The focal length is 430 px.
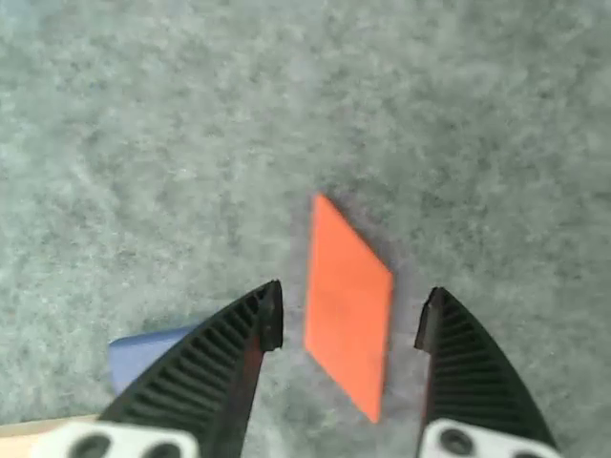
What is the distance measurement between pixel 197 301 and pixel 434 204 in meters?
0.08

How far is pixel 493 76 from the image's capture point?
129mm

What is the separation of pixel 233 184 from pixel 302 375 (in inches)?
2.67

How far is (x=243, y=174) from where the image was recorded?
0.14 meters

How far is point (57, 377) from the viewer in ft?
0.50

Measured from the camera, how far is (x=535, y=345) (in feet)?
0.45

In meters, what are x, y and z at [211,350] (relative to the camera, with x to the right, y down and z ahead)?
(-0.023, 0.027, 0.095)

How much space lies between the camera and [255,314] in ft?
0.36

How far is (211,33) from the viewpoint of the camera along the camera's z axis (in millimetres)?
133

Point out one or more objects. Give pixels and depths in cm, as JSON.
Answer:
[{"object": "orange parallelogram", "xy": [347, 305], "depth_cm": 13.5}, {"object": "blue triangle", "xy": [144, 355], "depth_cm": 14.0}]

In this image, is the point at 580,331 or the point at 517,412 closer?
the point at 517,412

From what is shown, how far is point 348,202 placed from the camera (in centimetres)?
13.7

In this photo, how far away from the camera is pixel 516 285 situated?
5.37 inches

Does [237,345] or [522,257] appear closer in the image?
[237,345]

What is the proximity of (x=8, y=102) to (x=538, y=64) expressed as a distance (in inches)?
6.59

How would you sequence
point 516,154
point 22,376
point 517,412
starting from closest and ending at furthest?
1. point 517,412
2. point 516,154
3. point 22,376

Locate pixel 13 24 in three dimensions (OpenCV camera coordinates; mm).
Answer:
(-97, -66, 137)

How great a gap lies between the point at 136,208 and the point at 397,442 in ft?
0.39
